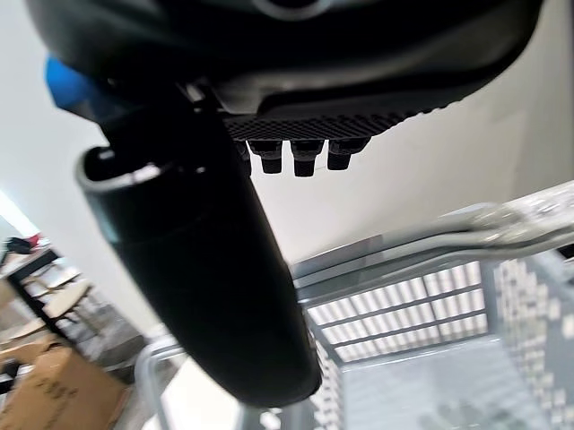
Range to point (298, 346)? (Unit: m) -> I'd estimate 0.070 meters.
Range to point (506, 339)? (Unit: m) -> I'd estimate 0.307 meters.
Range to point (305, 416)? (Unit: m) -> I'd estimate 0.288 meters.
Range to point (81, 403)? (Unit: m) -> I'd estimate 1.010 meters.
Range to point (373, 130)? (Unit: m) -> I'd estimate 0.083 meters.
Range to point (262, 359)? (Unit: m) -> I'd estimate 0.067 meters.
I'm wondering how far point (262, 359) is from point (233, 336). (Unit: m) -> 0.010 meters
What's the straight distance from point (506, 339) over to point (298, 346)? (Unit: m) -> Around 0.359 meters.
